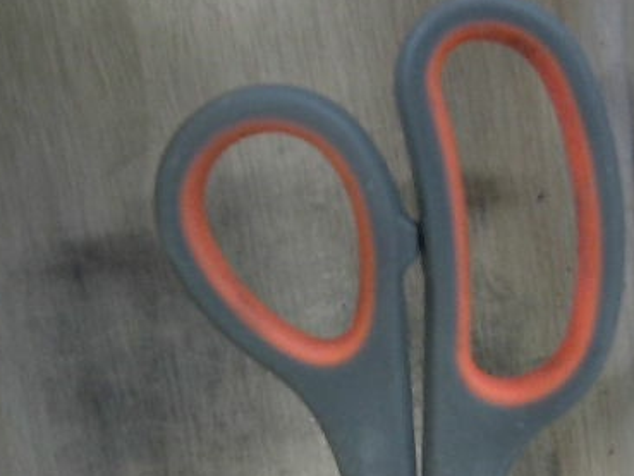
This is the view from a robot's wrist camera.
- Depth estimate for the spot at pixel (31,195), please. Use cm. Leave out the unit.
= 20.2
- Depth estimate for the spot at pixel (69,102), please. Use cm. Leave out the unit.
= 20.0
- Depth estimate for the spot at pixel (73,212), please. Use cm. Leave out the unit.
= 20.2
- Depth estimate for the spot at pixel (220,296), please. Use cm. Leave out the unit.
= 13.8
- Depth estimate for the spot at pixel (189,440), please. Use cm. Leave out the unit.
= 20.9
